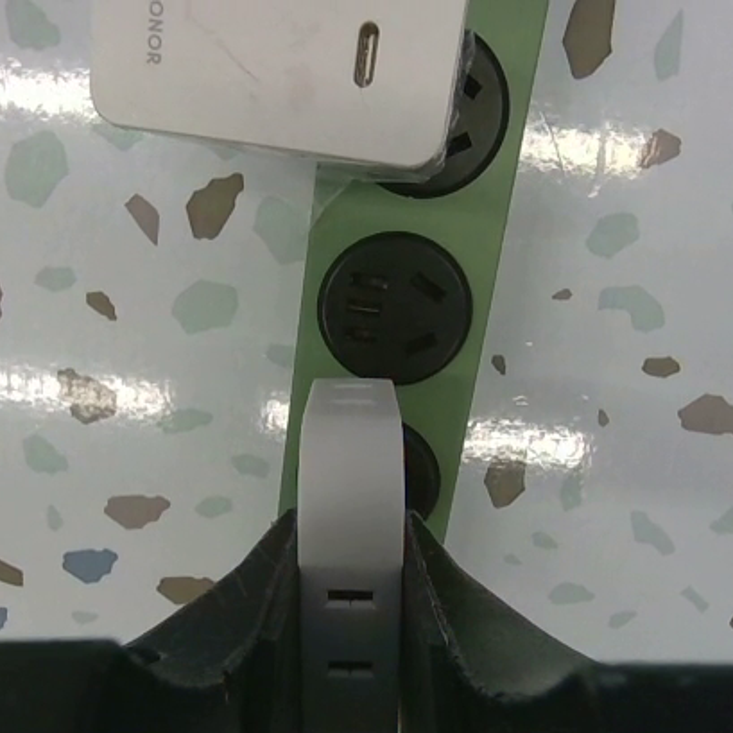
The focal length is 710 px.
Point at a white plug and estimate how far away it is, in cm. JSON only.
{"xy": [327, 79], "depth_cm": 10.3}
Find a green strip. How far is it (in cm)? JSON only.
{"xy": [465, 219], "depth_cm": 16.2}
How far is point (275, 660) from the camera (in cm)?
7.7
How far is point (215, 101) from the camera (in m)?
0.105
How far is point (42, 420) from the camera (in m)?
0.214
